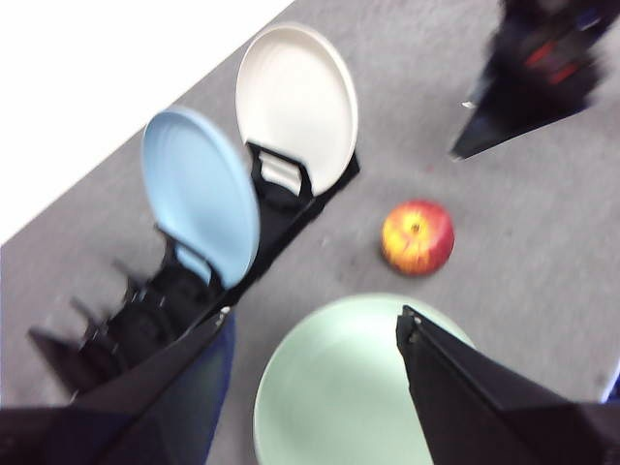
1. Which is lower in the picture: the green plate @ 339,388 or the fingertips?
In the picture, the green plate @ 339,388 appears lower than the fingertips.
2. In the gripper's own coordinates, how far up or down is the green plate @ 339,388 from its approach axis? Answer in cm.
The gripper should go 20.8 centimeters down.
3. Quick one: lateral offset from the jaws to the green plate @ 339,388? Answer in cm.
It comes to 2.1 centimeters to the right.
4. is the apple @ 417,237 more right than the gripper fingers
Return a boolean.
true
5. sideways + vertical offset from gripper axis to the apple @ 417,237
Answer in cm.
It's 9.6 centimeters to the right and 8.0 centimeters down in the gripper's frame.
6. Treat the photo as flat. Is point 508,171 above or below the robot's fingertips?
In the photo, point 508,171 is above the robot's fingertips.
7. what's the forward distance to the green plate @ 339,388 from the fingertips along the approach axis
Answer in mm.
Estimated 219 millimeters.
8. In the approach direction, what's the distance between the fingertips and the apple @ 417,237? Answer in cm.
27.8 centimeters ahead.
